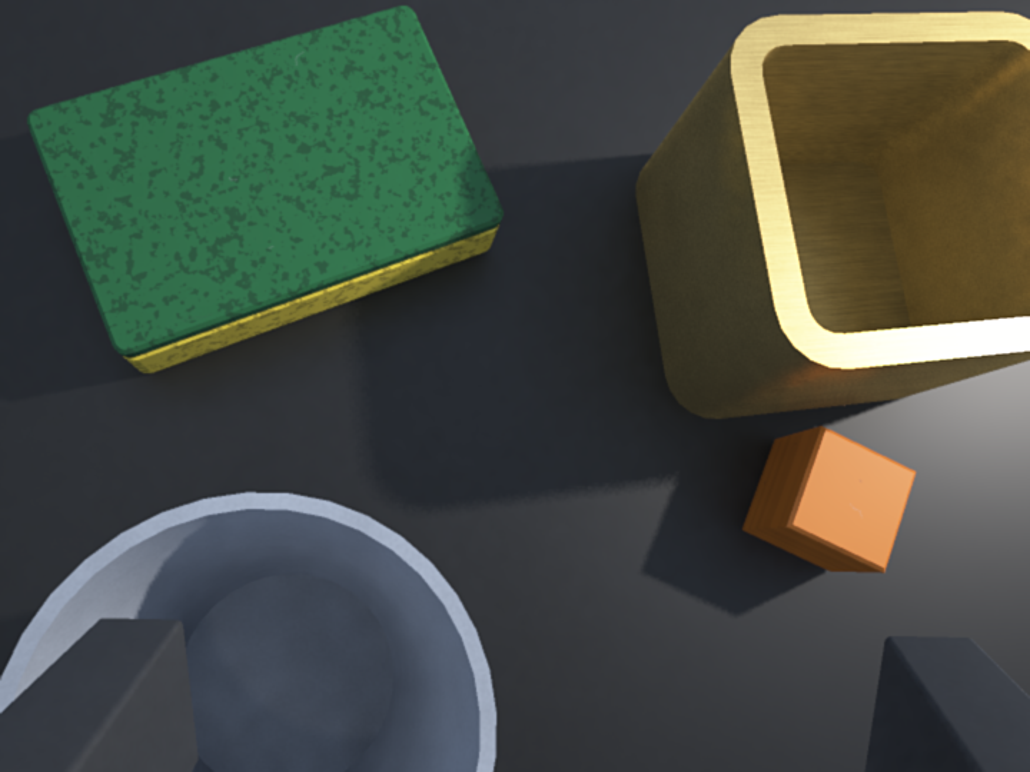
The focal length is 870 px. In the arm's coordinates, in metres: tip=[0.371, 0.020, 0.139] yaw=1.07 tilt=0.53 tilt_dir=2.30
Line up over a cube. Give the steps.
Cube: pixel (830, 501)
Spot straight below the gripper: (456, 639)
Gap right in the picture ≈ 0.105 m
Gap up in the picture ≈ 0.033 m
Picture right, in the arm's axes = (cos(yaw), sin(yaw)) = (cos(1.07), sin(1.07)) = (0.480, 0.877)
Picture up, in the arm's axes = (-sin(yaw), cos(yaw)) = (-0.877, 0.480)
Move = gap right × picture right + gap up × picture up = 0.105 × (0.480, 0.877) + 0.033 × (-0.877, 0.480) = (0.021, 0.108) m
Target = tip + move = (0.371, 0.020) + (0.021, 0.108) = (0.392, 0.128) m
Distance to move = √(0.021² + 0.108²) = 0.110 m
Lined up before moving (within 0.02 m)? 0.110 ≥ 0.02, so no
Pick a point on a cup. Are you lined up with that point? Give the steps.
Cup: pixel (291, 636)
Spot straight below the gripper: (456, 639)
Gap right in the picture ≈ -0.036 m
Gap up in the picture ≈ -0.006 m
Picture right, in the arm's axes = (cos(yaw), sin(yaw)) = (cos(1.07), sin(1.07)) = (0.480, 0.877)
Picture up, in the arm's axes = (-sin(yaw), cos(yaw)) = (-0.877, 0.480)
Move = gap right × picture right + gap up × picture up = -0.036 × (0.480, 0.877) + (-0.006) × (-0.877, 0.480) = (-0.012, -0.034) m
Target = tip + move = (0.371, 0.020) + (-0.012, -0.034) = (0.359, -0.014) m
Distance to move = √((-0.012)² + (-0.034)²) = 0.036 m
Lined up (within 0.02 m)? 0.036 ≥ 0.02, so no
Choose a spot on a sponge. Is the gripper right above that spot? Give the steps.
Sponge: pixel (265, 185)
Spot straight below the gripper: (456, 639)
Gap right in the picture ≈ -0.049 m
Gap up in the picture ≈ 0.111 m
Picture right, in the arm's axes = (cos(yaw), sin(yaw)) = (cos(1.07), sin(1.07)) = (0.480, 0.877)
Picture up, in the arm's axes = (-sin(yaw), cos(yaw)) = (-0.877, 0.480)
Move = gap right × picture right + gap up × picture up = -0.049 × (0.480, 0.877) + 0.111 × (-0.877, 0.480) = (-0.121, 0.010) m
Target = tip + move = (0.371, 0.020) + (-0.121, 0.010) = (0.250, 0.030) m
Distance to move = √((-0.121)² + 0.010²) = 0.121 m
Lined up (within 0.02 m)? 0.121 ≥ 0.02, so no
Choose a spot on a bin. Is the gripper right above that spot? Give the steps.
Bin: pixel (866, 209)
Spot straight below the gripper: (456, 639)
Gap right in the picture ≈ 0.138 m
Gap up in the picture ≈ 0.131 m
Picture right, in the arm's axes = (cos(yaw), sin(yaw)) = (cos(1.07), sin(1.07)) = (0.480, 0.877)
Picture up, in the arm's axes = (-sin(yaw), cos(yaw)) = (-0.877, 0.480)
Move = gap right × picture right + gap up × picture up = 0.138 × (0.480, 0.877) + 0.131 × (-0.877, 0.480) = (-0.049, 0.184) m
Target = tip + move = (0.371, 0.020) + (-0.049, 0.184) = (0.322, 0.204) m
Distance to move = √((-0.049)² + 0.184²) = 0.190 m
Lined up (within 0.02 m)? 0.190 ≥ 0.02, so no
